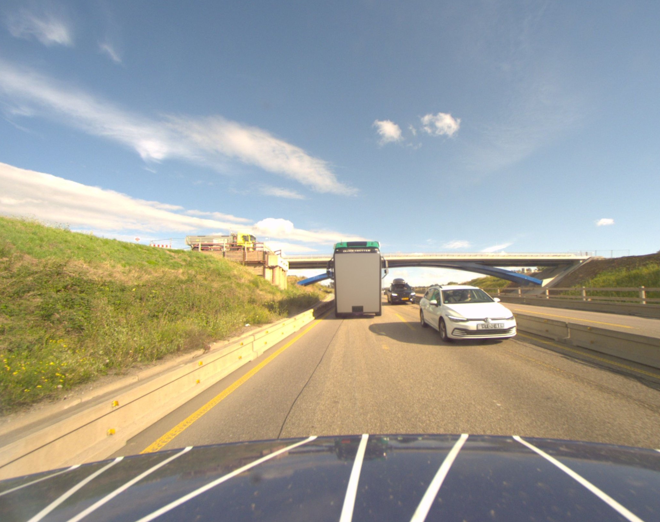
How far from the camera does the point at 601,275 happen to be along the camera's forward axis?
50257 mm

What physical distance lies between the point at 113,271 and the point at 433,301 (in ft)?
59.1

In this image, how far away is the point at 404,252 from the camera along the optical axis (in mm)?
64338

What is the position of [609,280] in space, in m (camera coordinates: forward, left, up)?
(45.96, -49.53, -3.33)

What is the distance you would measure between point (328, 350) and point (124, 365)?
428cm

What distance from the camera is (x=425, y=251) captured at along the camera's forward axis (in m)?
63.9

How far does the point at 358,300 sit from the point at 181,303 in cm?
774

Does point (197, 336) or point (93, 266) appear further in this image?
point (93, 266)

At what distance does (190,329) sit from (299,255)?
58089 mm

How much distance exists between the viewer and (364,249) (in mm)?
14072

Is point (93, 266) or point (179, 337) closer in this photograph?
point (179, 337)

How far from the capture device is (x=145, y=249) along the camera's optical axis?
25890 mm

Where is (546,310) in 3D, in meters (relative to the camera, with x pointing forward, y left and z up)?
(14.94, -12.24, -2.75)

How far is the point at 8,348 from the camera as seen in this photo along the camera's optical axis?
20.9 ft

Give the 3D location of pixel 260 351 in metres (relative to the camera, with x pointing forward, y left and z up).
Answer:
(7.25, 1.65, -2.21)

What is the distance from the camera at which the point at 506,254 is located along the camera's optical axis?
63.3 metres

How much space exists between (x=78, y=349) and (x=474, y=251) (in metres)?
68.2

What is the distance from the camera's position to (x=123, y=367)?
6.11m

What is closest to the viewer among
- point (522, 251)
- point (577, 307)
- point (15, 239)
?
point (577, 307)

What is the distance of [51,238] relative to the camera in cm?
1840

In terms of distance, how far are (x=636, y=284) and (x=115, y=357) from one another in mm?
62625

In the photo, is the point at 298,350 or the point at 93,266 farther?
the point at 93,266

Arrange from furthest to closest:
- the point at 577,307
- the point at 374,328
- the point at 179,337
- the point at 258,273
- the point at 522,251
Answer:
the point at 522,251, the point at 258,273, the point at 577,307, the point at 374,328, the point at 179,337
